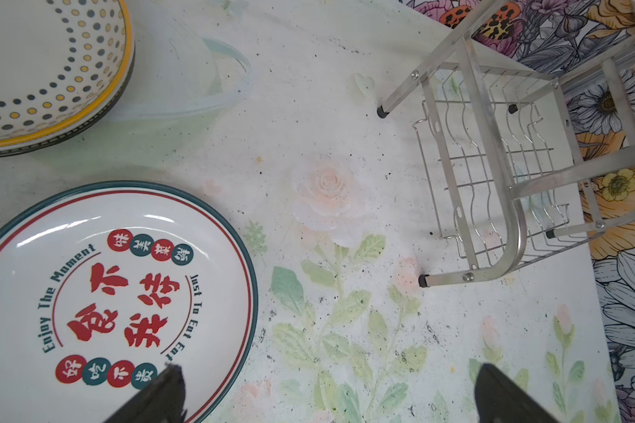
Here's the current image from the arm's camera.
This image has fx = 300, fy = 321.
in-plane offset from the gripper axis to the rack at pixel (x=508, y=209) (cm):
right 16, down 3
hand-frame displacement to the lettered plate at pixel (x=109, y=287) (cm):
left 18, down 7, forward 13
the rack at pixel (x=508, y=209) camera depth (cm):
27
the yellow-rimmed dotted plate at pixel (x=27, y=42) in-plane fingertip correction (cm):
left 25, up 10
